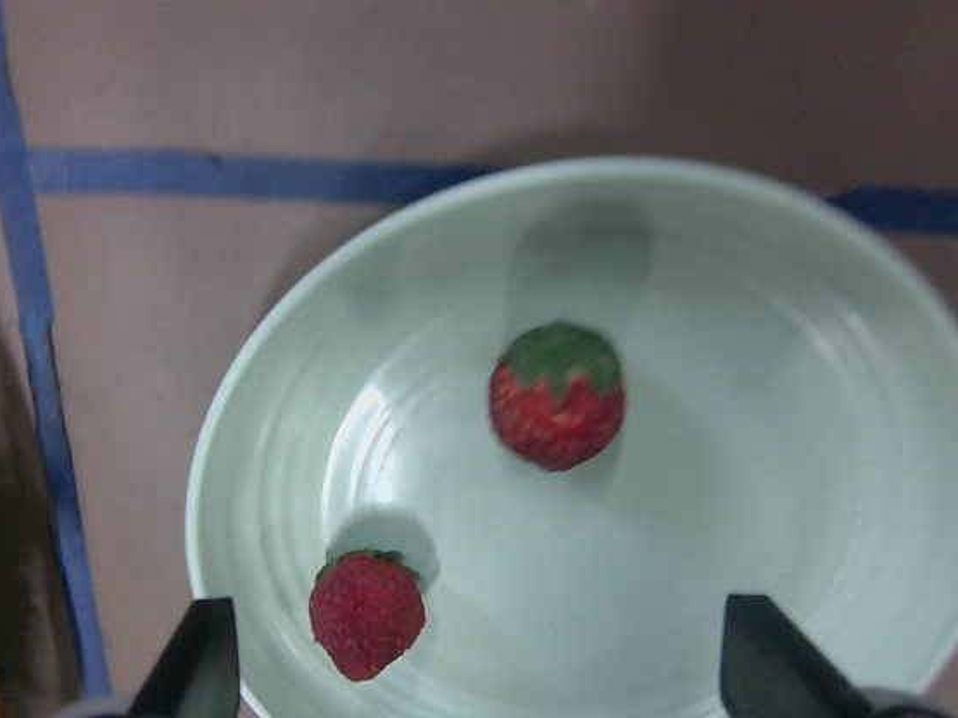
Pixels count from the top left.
Query: Please say distance from gripper finger tip until the plate at (779, 465).
Result: 3.7 in
